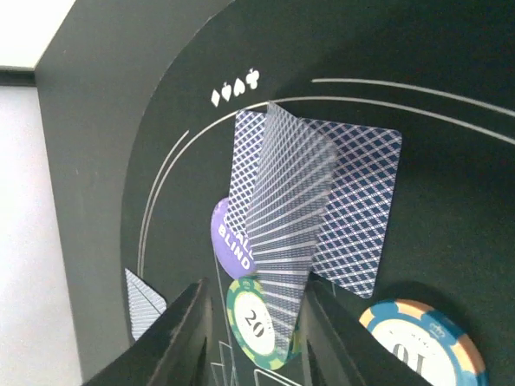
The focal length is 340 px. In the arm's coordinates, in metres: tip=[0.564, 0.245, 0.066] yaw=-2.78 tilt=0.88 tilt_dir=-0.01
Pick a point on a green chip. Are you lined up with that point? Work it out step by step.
Green chip: at (250, 322)
Spot straight below the gripper: (353, 253)
Gap right in the picture ≈ -0.037 m
Gap up in the picture ≈ -0.037 m
Picture right, in the arm's axes = (cos(yaw), sin(yaw)) = (cos(-2.78), sin(-2.78)) = (-0.935, -0.354)
Picture up, in the arm's axes = (-sin(yaw), cos(yaw)) = (0.354, -0.935)
Move = gap right * picture right + gap up * picture up = -0.037 * (-0.935, -0.354) + (-0.037) * (0.354, -0.935) = (0.021, 0.048) m
Goal = tip + move = (0.564, 0.245) + (0.021, 0.048) = (0.585, 0.293) m
Length of the move = sqrt(0.021^2 + 0.048^2) = 0.052 m
Lined up (within 0.02 m)? 0.052 >= 0.02, so no
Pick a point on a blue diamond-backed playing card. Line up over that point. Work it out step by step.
Blue diamond-backed playing card: at (347, 257)
Spot straight below the gripper: (353, 253)
Gap right in the picture ≈ -0.003 m
Gap up in the picture ≈ -0.002 m
Picture right, in the arm's axes = (cos(yaw), sin(yaw)) = (cos(-2.78), sin(-2.78)) = (-0.935, -0.354)
Picture up, in the arm's axes = (-sin(yaw), cos(yaw)) = (0.354, -0.935)
Move = gap right * picture right + gap up * picture up = -0.003 * (-0.935, -0.354) + (-0.002) * (0.354, -0.935) = (0.002, 0.003) m
Goal = tip + move = (0.564, 0.245) + (0.002, 0.003) = (0.566, 0.248) m
Length of the move = sqrt(0.002^2 + 0.003^2) = 0.004 m
Lined up to begin with (within 0.02 m)? 0.004 < 0.02, so yes
